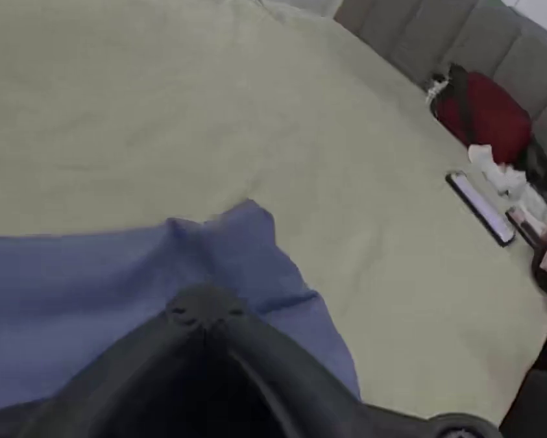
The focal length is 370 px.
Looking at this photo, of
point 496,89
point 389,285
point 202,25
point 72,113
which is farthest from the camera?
point 496,89

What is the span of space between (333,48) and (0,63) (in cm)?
80.9

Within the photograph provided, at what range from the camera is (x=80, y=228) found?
0.759ft

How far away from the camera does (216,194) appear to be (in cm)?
32.3

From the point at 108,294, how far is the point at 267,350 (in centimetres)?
15.5

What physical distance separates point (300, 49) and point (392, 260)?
562 millimetres

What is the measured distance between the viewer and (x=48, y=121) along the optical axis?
10.86 inches

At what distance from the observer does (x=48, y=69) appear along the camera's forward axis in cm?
32.1

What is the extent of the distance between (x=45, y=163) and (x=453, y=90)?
33.63 inches

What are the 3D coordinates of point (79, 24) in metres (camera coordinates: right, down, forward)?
(-0.269, -0.265, 0.414)

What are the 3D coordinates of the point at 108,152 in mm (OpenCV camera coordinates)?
(-141, -54, 290)

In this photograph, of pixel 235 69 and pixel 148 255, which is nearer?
pixel 148 255

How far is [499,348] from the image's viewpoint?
1.187 feet

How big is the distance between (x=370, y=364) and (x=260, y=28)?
72.3 centimetres

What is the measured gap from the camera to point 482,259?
47.8 centimetres

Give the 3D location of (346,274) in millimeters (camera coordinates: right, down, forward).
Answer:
(65, 51, 331)

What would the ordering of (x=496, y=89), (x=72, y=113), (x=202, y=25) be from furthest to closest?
1. (x=496, y=89)
2. (x=202, y=25)
3. (x=72, y=113)

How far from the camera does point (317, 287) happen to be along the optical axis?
0.999 feet

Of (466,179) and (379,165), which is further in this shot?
(466,179)

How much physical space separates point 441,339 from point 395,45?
3.172ft

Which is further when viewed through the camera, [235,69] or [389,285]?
[235,69]

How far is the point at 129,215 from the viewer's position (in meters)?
0.26

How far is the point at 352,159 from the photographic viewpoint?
0.49 meters
